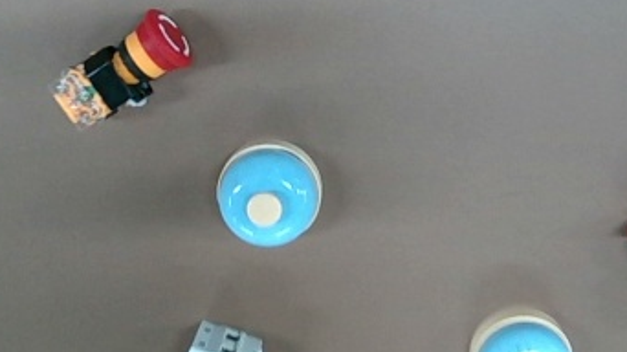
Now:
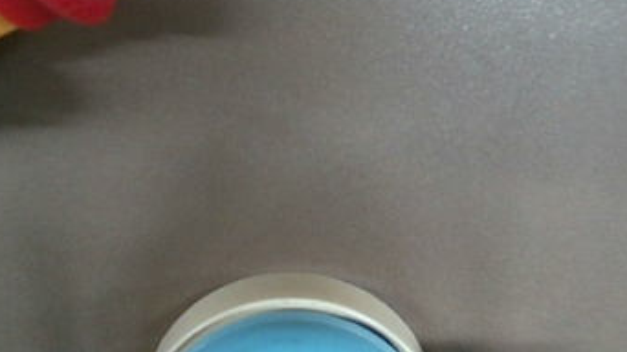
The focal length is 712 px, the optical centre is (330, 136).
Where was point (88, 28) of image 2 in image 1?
[185, 66]
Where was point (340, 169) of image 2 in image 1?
[274, 102]
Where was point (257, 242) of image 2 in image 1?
[250, 131]
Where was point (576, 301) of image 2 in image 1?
[366, 138]
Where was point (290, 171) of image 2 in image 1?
[257, 104]
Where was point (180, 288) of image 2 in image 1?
[227, 150]
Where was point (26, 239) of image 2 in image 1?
[174, 139]
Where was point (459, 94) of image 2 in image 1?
[309, 71]
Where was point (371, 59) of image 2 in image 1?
[278, 63]
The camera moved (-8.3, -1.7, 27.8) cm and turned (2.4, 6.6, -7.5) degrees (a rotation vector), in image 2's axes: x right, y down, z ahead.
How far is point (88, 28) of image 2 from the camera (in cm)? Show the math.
Same point in image 1: (185, 66)
Lens distortion: small
Without the rotation = (185, 66) rotated by (-2.4, -6.6, 7.5) degrees = (107, 70)
Disparity in y = 70 - 28 = 42 px
Pixels from centre = 70 - 136 = -66 px
Depth = (focal length * move down - pixels from centre * move ahead) / disparity = (712 * (-1.7) - (-66) * 27.8) / 42 = (-1210.4 - (-1834.8)) / 42 = 624.4 / 42 = 14.9 cm
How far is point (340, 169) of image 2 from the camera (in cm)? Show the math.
Same point in image 1: (274, 102)
Lens distortion: small
Without the rotation = (274, 102) rotated by (-2.4, -6.6, 7.5) degrees = (194, 119)
Disparity in x = 194 - 340 = -146 px
Pixels from centre = 194 - 330 = -136 px
Depth = (focal length * move right - pixels from centre * move ahead) / disparity = (712 * (-8.3) - (-136) * 27.8) / (-146) = (-5909.6 - (-3780.8)) / (-146) = -2128.8 / (-146) = 14.6 cm
